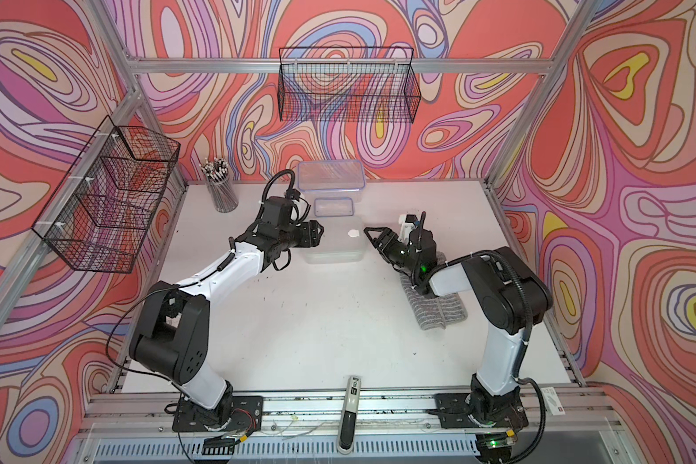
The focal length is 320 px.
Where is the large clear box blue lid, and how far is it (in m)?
(315, 178), 1.249 m
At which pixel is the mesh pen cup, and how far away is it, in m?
(225, 198), 1.093 m
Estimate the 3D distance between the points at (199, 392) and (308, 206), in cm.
42.7
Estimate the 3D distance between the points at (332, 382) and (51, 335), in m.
0.617
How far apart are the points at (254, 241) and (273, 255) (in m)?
0.048
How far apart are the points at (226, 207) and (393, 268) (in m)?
0.602
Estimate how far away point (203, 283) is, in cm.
50.3
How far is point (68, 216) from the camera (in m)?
0.665
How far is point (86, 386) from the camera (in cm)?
76.1
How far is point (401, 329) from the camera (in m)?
0.873
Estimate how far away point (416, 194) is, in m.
1.189
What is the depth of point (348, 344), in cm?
85.5
